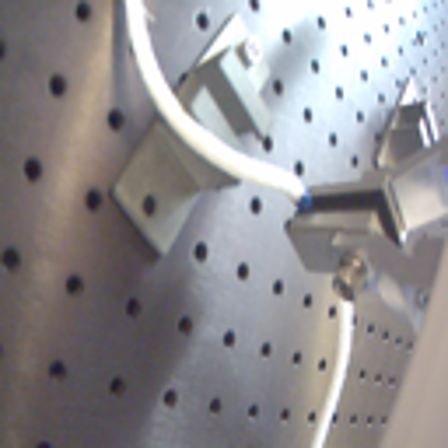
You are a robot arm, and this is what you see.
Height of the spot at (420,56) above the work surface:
0 centimeters
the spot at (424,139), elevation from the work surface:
3 centimeters
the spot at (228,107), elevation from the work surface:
2 centimeters
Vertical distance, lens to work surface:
13 centimeters
